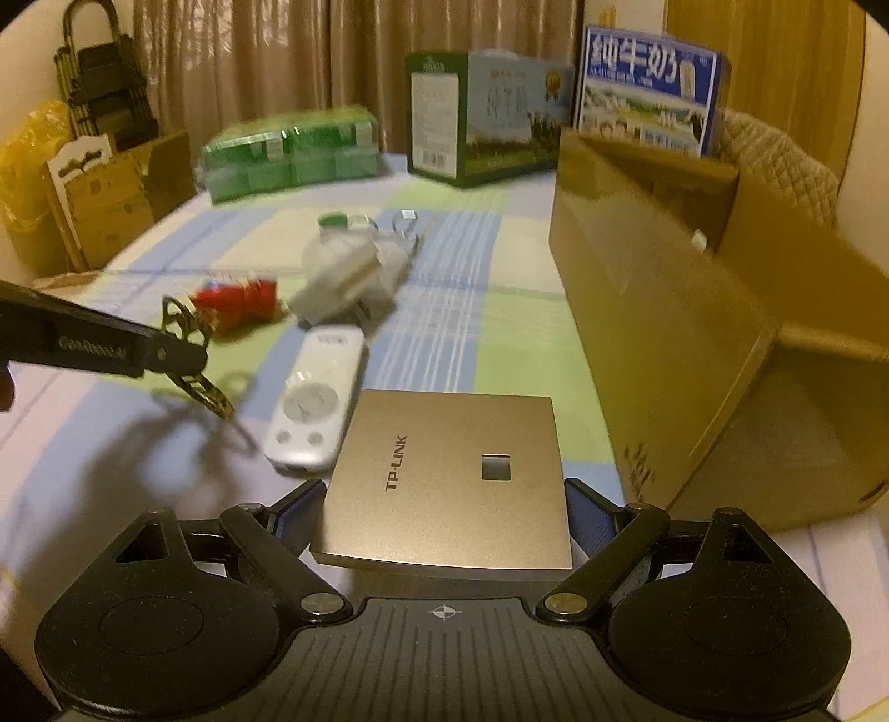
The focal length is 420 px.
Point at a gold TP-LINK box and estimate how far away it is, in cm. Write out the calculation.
Location: (450, 477)
Endpoints: (331, 480), (563, 490)
Size in the image = sqrt((563 - 331)**2 + (490 - 480)**2) = 232 px
Actual size ~ 7.8 cm
Depth = focal length * actual size / size in the image = 420 * 7.8 / 232 = 14.1 cm
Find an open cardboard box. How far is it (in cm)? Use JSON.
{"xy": [694, 310], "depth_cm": 13.0}
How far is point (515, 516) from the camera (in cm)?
12.3
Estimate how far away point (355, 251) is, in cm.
27.8
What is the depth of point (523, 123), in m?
0.530
